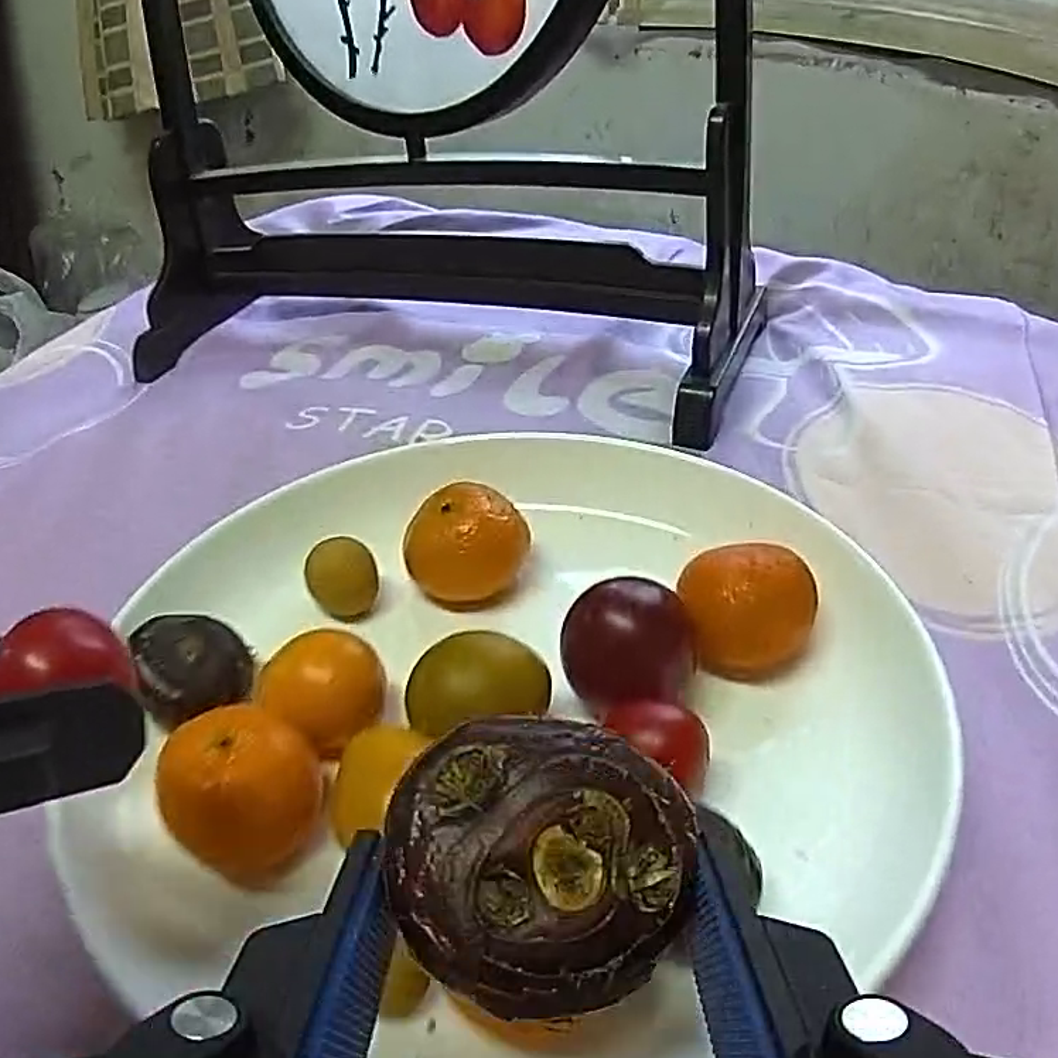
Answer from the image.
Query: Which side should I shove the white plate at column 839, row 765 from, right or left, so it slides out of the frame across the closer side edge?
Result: left
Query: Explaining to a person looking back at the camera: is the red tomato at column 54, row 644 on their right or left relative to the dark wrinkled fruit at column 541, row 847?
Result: right
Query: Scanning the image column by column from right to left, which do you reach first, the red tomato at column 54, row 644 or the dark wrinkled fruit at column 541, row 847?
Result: the dark wrinkled fruit
